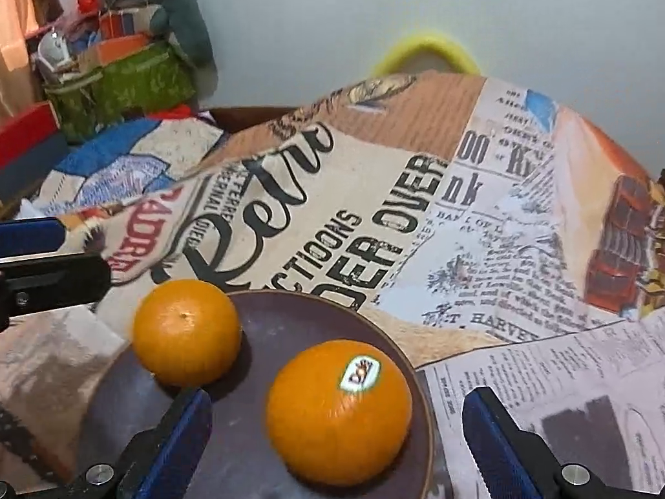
If this image were projected onto a thin translucent screen, which side of the stickered orange at column 338, row 412 would the plain orange at column 187, row 332 seem to be on, right or left, to someone standing beside the projector? Answer in JSON.
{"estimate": "left"}
Of the two ends of the x-interval covering the plain orange at column 187, row 332 and the stickered orange at column 338, row 412, which, left or right, is set by the plain orange at column 187, row 332? Answer in JSON.
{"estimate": "left"}
If your eyes travel down the frame, which of the plain orange at column 187, row 332 or the stickered orange at column 338, row 412 is the final one they meet? Answer in JSON.
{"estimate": "the stickered orange"}
